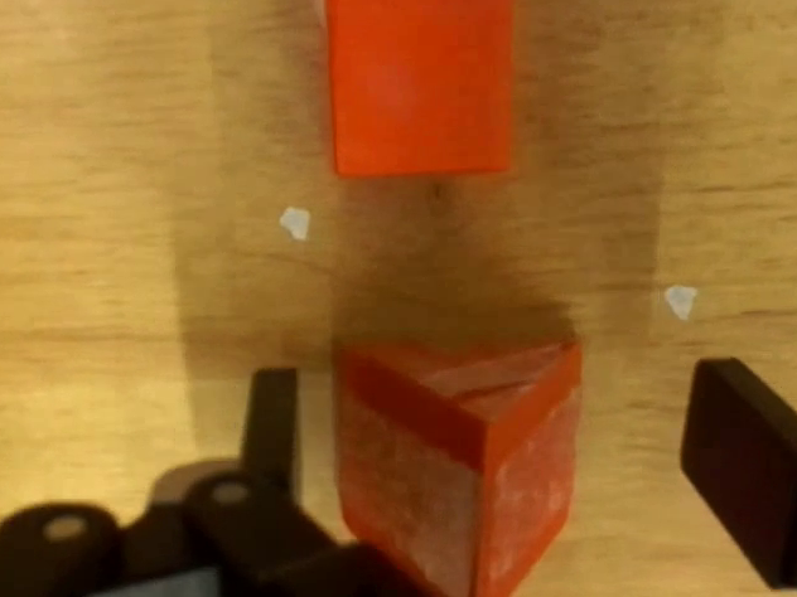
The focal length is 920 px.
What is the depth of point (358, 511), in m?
0.172
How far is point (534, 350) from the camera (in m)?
0.173
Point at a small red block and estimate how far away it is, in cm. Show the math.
Position in the image: (420, 64)
Opposite edges: (325, 61), (512, 61)
Apparent size = 512 - 325 = 187 px
Actual size ≈ 3.0 cm
Depth = focal length * actual size / apparent size = 920 * 3.0 / 187 = 14.8 cm
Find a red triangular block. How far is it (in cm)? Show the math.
Position in the image: (414, 485)
Opposite edges: (335, 484), (572, 482)
Apparent size = sqrt((572 - 335)^2 + (484 - 482)^2) = 237 px
Actual size ≈ 4.4 cm
Depth = focal length * actual size / apparent size = 920 * 4.4 / 237 = 17.1 cm
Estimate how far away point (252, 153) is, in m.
0.169
